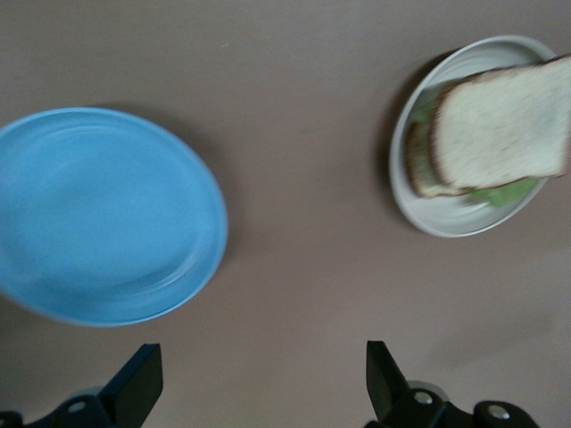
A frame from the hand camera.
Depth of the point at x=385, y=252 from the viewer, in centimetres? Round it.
40
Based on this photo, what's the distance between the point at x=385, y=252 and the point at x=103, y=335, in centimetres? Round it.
32
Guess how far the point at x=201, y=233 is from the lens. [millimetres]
323
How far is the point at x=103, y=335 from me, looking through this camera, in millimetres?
356
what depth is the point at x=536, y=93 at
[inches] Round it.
12
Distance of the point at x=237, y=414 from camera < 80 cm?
Yes.
